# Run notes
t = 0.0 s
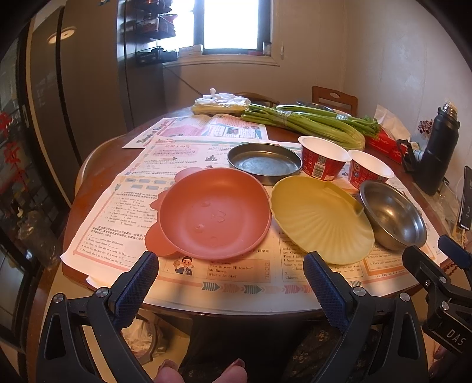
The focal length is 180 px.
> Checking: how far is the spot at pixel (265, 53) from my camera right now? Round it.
107 cm
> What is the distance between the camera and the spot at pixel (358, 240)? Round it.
19 cm
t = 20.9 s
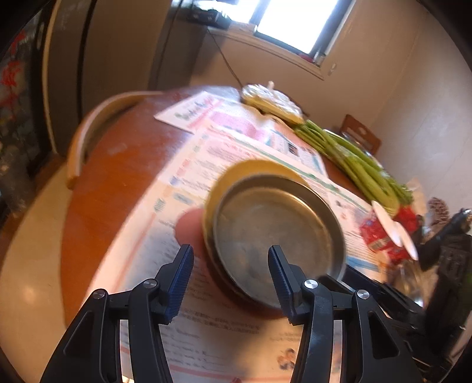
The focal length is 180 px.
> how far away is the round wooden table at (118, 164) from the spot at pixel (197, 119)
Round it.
19 cm
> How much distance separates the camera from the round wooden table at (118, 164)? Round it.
19 cm
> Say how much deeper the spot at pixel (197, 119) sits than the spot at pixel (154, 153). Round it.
10 cm
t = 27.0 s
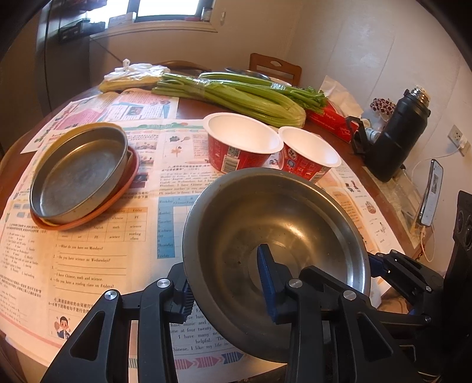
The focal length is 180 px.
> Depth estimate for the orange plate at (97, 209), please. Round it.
13 cm
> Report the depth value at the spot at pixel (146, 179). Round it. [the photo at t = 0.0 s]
29 cm
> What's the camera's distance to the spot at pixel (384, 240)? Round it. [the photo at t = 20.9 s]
23 cm
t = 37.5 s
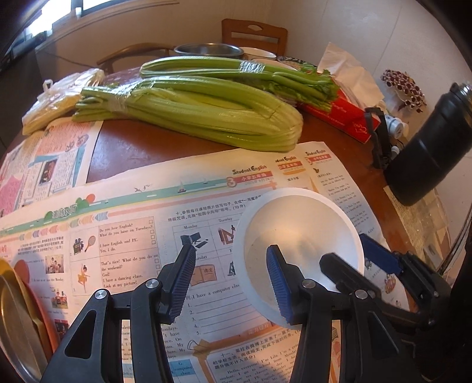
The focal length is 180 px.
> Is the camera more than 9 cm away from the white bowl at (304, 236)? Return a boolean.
True
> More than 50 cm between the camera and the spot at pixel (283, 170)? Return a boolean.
False
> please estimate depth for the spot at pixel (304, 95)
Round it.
22 cm
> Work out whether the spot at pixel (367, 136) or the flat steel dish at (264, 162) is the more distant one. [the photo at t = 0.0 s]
The spot at pixel (367, 136)
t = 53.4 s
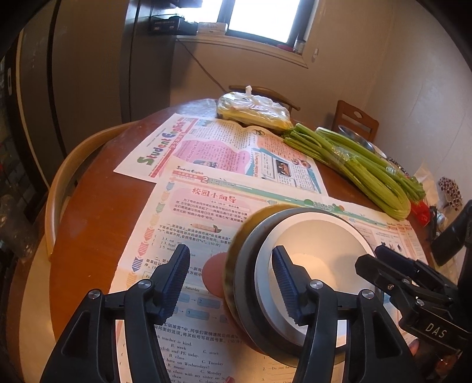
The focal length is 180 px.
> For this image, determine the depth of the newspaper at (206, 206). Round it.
24 cm
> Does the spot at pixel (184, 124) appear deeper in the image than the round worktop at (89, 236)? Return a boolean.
True
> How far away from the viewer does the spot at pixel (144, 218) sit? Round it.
20 cm
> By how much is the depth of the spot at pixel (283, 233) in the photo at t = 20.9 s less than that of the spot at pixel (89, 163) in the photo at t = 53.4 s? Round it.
17 cm
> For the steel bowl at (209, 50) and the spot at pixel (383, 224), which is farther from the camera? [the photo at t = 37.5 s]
The steel bowl at (209, 50)
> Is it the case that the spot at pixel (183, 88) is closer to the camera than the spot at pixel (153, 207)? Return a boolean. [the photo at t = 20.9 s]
False
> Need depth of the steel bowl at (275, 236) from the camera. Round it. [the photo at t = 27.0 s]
16 cm
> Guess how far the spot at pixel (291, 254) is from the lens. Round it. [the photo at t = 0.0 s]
19 cm
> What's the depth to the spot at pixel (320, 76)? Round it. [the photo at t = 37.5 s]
19 cm
